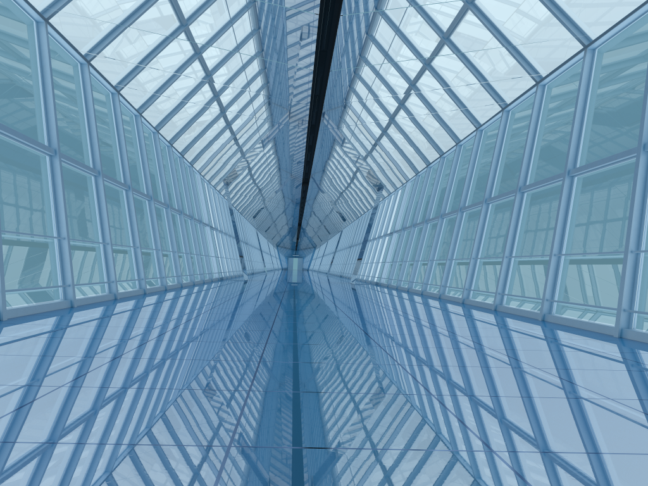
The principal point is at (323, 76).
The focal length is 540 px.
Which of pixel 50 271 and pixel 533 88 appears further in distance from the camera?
pixel 50 271

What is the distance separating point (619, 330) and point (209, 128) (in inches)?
417

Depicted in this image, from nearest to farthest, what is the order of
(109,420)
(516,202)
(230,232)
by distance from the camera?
(109,420)
(516,202)
(230,232)

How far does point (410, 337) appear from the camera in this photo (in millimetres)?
5458

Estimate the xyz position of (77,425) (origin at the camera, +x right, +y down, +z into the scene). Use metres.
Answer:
(-1.02, 1.45, 2.22)

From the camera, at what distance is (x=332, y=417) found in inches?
96.4

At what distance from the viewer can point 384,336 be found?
5.44 m

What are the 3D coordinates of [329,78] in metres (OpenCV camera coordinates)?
(0.09, 0.03, 8.75)

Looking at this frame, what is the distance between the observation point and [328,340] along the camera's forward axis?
5025 millimetres

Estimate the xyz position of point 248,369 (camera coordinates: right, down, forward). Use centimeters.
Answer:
(-50, 193, 353)

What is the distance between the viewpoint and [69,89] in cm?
3435

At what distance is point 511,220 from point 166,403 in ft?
29.6

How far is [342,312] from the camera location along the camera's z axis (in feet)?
27.3

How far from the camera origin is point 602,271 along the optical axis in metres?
31.6

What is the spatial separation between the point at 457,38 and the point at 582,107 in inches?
114

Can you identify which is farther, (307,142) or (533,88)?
(307,142)

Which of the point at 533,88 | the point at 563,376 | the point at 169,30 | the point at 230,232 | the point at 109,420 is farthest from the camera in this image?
the point at 230,232

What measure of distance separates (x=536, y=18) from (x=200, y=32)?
492cm

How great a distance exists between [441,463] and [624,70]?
4563cm

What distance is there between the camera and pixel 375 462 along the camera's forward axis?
190cm

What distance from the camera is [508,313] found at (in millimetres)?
9149

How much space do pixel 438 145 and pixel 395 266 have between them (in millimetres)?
7169

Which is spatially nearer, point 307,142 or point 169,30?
point 169,30
